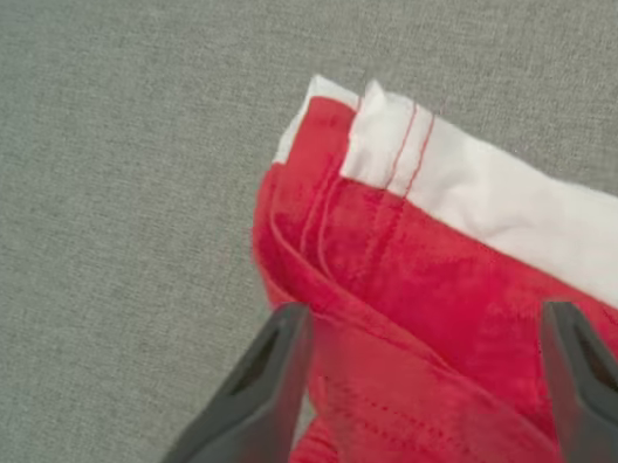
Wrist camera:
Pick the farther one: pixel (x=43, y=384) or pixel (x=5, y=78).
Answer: Pixel (x=5, y=78).
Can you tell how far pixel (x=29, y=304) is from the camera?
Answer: That's 25.8 cm.
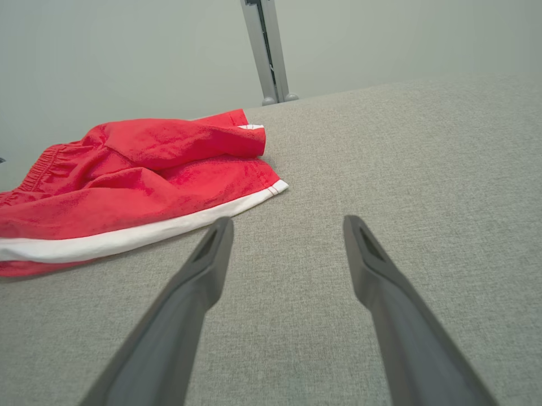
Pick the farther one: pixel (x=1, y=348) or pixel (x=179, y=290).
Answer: Pixel (x=1, y=348).
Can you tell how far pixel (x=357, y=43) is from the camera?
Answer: That's 70.2 cm.
